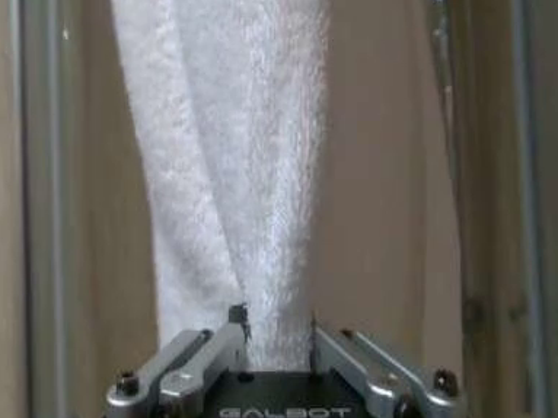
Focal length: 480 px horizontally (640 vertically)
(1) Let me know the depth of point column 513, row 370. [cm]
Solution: roughly 87.3 cm
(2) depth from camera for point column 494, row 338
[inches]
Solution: roughly 35.5 in
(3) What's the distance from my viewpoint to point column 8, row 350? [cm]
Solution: roughly 90.4 cm
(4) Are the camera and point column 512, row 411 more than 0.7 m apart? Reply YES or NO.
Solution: YES
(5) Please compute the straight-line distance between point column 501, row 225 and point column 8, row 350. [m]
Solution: roughly 0.946 m
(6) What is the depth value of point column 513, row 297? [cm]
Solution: roughly 86.6 cm
